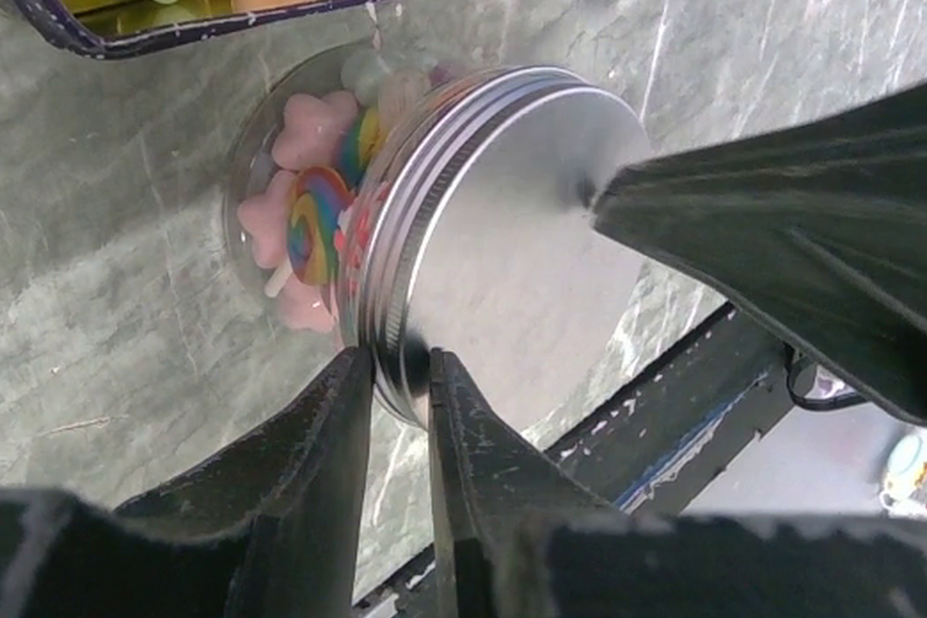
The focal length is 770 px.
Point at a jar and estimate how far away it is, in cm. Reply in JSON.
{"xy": [423, 167], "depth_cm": 14.0}
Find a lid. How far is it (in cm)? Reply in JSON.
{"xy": [485, 277], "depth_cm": 15.2}
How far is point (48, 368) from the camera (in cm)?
17.2
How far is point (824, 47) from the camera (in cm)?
35.9
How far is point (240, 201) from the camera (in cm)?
18.5
